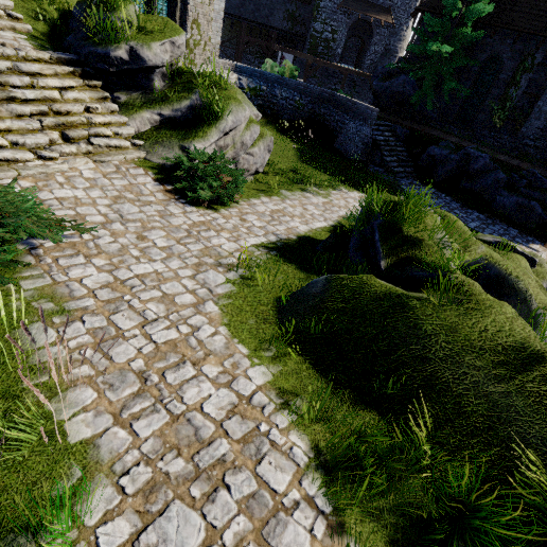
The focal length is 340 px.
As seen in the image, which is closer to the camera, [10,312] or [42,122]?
[10,312]

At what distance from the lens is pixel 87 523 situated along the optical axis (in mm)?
2673

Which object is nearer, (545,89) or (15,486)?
(15,486)

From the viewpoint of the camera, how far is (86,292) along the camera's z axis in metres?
4.88

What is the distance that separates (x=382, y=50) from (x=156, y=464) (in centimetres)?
4413

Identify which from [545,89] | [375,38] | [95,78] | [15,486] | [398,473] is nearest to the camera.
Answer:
[15,486]

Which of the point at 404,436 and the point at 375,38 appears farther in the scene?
the point at 375,38

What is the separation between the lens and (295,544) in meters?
2.87

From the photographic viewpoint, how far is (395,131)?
65.8 feet

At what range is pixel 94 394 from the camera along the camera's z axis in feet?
11.8

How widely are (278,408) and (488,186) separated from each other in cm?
1786

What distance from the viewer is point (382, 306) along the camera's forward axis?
513 centimetres

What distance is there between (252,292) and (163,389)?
2537 millimetres

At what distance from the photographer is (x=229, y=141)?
10.4 meters

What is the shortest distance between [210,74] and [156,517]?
12.0 meters

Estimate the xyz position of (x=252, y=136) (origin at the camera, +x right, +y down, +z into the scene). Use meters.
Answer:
(-0.66, -4.38, 11.11)

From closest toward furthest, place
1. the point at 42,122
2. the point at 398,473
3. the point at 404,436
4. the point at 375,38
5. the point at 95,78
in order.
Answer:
the point at 398,473, the point at 404,436, the point at 42,122, the point at 95,78, the point at 375,38

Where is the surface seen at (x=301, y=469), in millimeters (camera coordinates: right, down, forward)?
(292, 2037, 3436)

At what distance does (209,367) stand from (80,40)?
994 cm

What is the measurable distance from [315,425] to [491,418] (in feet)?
6.83

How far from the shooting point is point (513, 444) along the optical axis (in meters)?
3.57

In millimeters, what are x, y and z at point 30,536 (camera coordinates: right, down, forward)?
(-1853, 2011, 2524)

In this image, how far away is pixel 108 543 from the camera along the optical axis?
102 inches
